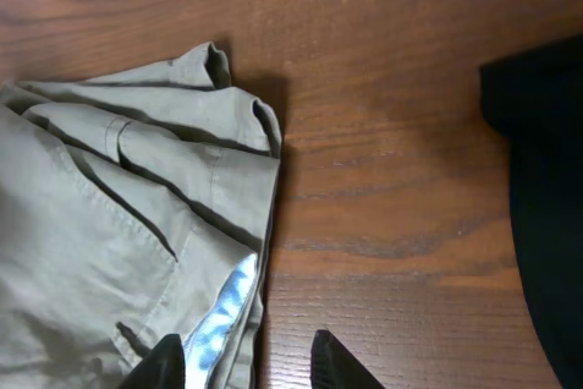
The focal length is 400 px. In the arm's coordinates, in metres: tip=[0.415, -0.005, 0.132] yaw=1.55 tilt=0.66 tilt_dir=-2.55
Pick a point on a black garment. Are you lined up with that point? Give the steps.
Black garment: pixel (554, 89)
Going straight down, the gripper lands at: (347, 302)
Error right in the picture ≈ 0.096 m
Error up in the picture ≈ 0.100 m
Picture right, in the arm's axes = (cos(yaw), sin(yaw)) = (cos(1.55), sin(1.55)) = (0.021, 1.000)
Picture up, in the arm's axes = (-sin(yaw), cos(yaw)) = (-1.000, 0.021)
Move = error right · picture right + error up · picture up = 0.096 · (0.021, 1.000) + 0.100 · (-1.000, 0.021) = (-0.098, 0.098) m
Target = tip + move = (0.415, -0.005) + (-0.098, 0.098) = (0.317, 0.093) m
Length of the move = √((-0.098)² + 0.098²) = 0.139 m
Lined up (within 0.02 m)? 0.139 ≥ 0.02, so no
